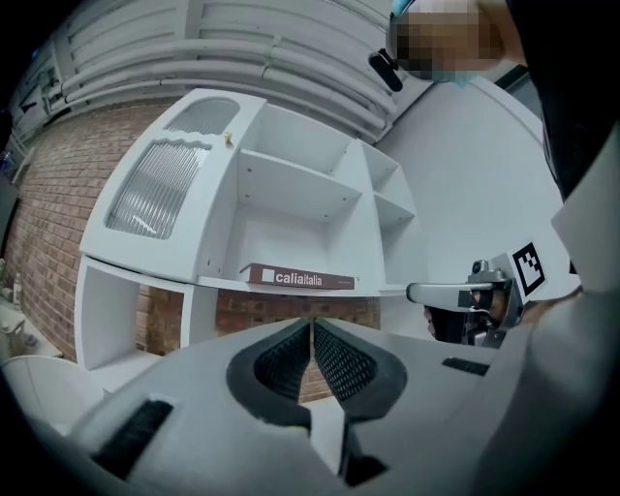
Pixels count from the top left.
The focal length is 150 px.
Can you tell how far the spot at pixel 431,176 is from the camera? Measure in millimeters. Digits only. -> 767
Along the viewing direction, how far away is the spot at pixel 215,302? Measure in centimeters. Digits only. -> 37.0
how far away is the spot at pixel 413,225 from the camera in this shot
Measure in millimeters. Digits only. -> 544
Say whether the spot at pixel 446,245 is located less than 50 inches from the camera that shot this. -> Yes
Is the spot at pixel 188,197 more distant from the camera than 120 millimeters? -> Yes
